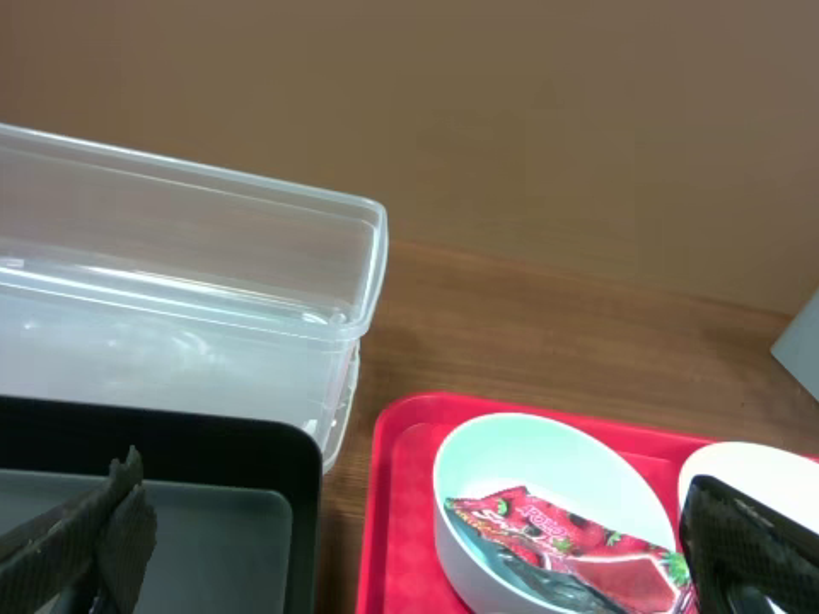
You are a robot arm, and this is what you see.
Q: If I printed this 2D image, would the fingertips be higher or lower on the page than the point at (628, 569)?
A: higher
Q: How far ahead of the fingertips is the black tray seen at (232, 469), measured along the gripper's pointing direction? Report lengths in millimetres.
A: 152 millimetres
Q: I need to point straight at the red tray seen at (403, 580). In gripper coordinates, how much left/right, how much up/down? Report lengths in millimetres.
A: left 6 millimetres; down 164 millimetres
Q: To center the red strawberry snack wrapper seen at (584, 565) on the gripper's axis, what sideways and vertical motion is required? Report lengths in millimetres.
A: right 78 millimetres; down 146 millimetres
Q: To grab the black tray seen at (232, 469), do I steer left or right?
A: left
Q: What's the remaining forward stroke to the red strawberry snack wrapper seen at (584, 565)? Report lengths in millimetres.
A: 105 millimetres
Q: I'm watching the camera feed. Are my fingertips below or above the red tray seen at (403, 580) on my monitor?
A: above
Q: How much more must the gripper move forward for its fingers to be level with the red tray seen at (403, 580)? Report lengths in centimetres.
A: 11.2 centimetres
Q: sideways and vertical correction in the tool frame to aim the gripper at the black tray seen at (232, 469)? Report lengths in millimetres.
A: left 96 millimetres; down 131 millimetres
